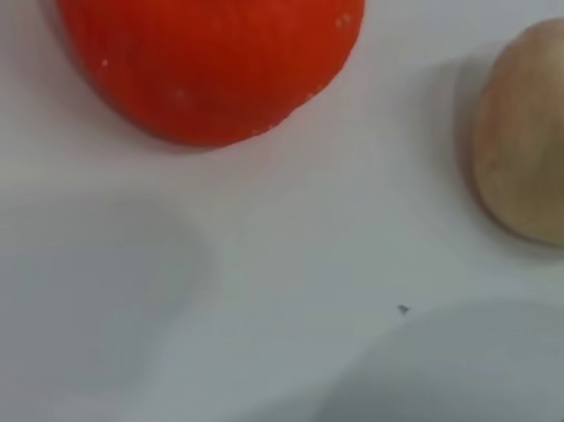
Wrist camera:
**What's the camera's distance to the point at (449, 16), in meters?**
It's about 0.309 meters away.

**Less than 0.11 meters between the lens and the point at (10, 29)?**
no

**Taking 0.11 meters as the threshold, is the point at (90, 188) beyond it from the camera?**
yes

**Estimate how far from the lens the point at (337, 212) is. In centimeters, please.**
26.5 centimeters.

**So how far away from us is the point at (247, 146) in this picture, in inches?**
About 10.4 inches.

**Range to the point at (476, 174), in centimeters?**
It's 27.5 centimeters away.

